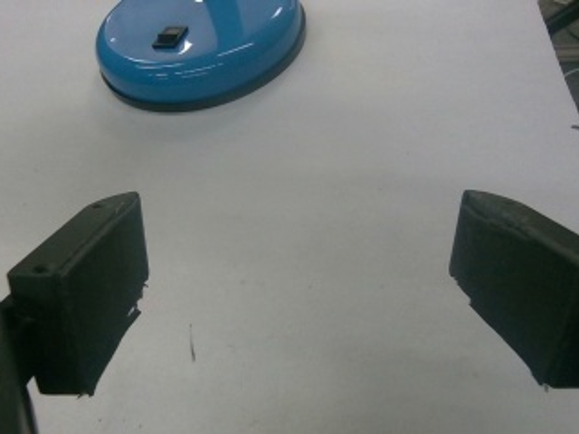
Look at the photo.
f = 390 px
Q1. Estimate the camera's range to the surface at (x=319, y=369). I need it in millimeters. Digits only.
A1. 140

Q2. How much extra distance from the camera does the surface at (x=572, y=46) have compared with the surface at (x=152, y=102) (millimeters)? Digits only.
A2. 999

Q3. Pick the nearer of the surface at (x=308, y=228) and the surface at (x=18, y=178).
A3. surface at (x=308, y=228)

